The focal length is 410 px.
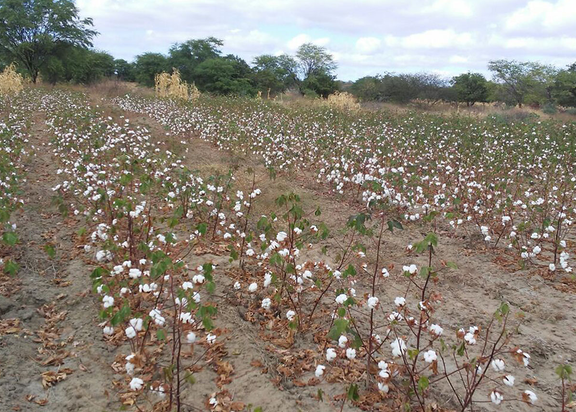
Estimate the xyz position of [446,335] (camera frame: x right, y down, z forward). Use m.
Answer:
(1.38, 1.12, 3.55)

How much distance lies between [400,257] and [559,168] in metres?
5.68

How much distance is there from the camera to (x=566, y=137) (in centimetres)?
1058

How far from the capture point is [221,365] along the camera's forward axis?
3.06 m

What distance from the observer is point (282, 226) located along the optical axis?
5.93 metres

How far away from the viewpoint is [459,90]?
3297cm

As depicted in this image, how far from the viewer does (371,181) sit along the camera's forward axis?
5014mm

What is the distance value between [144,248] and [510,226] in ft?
15.9

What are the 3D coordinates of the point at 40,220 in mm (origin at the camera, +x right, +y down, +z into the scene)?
(-3377, 193, 5534)

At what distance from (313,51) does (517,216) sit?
4070 centimetres

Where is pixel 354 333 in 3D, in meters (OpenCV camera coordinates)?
(0.42, 0.80, 2.56)

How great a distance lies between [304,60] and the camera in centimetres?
4346

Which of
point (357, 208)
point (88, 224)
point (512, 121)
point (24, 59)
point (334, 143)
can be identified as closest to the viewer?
point (88, 224)

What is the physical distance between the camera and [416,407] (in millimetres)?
2616

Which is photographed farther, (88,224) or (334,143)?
(334,143)

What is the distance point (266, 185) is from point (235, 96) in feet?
53.8

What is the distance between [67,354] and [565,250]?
18.5ft

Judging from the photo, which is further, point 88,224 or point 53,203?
point 88,224

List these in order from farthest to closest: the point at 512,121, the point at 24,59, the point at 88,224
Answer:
the point at 24,59 > the point at 512,121 > the point at 88,224

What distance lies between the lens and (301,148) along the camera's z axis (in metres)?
9.98

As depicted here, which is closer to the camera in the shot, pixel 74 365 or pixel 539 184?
pixel 74 365

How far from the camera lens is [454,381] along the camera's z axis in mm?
2920

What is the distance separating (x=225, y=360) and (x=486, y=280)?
3.07 meters
